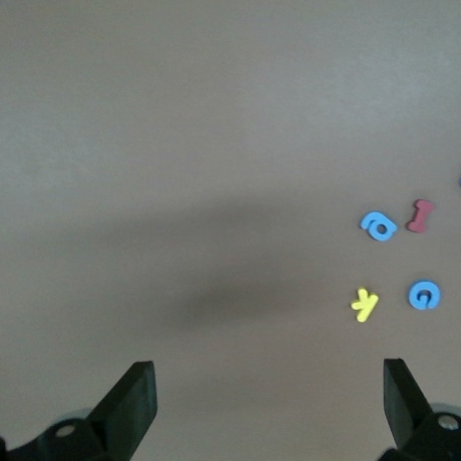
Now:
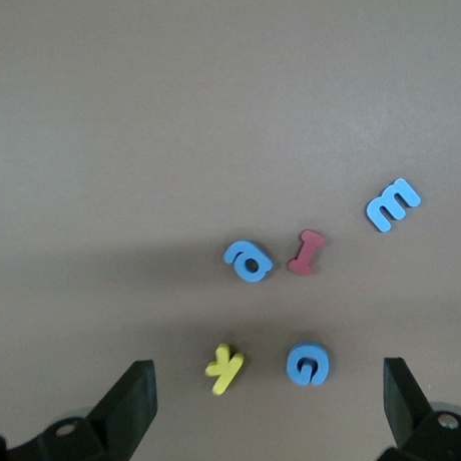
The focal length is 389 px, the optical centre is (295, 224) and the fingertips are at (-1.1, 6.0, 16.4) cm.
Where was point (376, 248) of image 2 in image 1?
out of view
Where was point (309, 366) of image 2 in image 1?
[425, 296]
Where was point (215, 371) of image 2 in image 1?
[359, 306]
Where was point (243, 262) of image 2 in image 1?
[375, 227]
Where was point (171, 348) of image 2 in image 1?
[325, 292]
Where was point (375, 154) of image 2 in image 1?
out of view
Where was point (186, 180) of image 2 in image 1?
[329, 171]
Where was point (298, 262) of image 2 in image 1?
[414, 223]
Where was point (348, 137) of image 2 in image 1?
[444, 129]
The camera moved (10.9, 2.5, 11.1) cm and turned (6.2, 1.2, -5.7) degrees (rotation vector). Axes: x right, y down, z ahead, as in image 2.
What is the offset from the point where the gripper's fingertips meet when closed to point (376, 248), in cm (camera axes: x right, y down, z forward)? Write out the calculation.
Same point in image 1: out of view, so can't triangulate
Estimated depth ~ 28.7 cm
Right of the camera = (x - centre x) * depth / focal length = (376 - 295) * 28.7 / 389 = 6.0 cm
Down from the camera = (y - centre y) * depth / focal length = (248 - 224) * 28.7 / 389 = 1.8 cm
From the fingertips = (right, down, depth) - fingertips = (6.0, 1.8, 28.7) - (-1.1, 6.0, 16.4) = (7.1, -4.2, 12.3) cm
If I closed now, would that point be between the fingertips? no
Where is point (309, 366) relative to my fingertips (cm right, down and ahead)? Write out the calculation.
Same point in image 1: (425, 296)
Lens distortion: small
Without the rotation = (425, 296) rotated by (-6.2, -1.2, 5.7) degrees = (409, 352)
Shift in x = 409 - 309 = 100 px
Pixels from centre = 409 - 295 = 114 px
Depth = (focal length * move right - pixels from centre * move ahead) / shift = (389 * 10.9 - 114 * 11.1) / 100 = (4240.1 - 1265.4) / 100 = 2974.7 / 100 = 29.7 cm
Right of the camera ~ 1.1 cm
Down from the camera ~ 11.0 cm
From the fingertips = (right, down, depth) - fingertips = (1.1, 11.0, 29.7) - (-1.1, 6.0, 16.4) = (2.2, 5.0, 13.3) cm
If I closed now, would that point be between the fingertips? no
